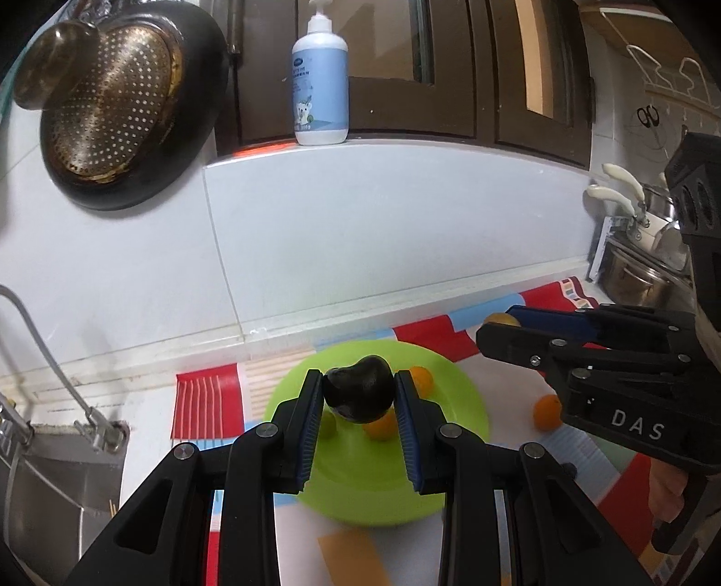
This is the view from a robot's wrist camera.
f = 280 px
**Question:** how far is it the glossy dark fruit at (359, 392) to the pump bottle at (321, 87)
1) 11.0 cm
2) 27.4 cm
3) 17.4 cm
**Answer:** 2

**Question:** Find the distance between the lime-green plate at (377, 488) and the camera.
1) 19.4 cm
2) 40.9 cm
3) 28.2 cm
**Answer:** 1

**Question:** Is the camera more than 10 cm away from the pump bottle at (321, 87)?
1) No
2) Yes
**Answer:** 2

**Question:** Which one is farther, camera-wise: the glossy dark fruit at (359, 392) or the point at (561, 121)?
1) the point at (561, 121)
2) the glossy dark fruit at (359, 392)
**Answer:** 1

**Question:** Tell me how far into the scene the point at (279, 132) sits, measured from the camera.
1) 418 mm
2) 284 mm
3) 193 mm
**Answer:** 2

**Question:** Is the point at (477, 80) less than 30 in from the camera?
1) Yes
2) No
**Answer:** 1

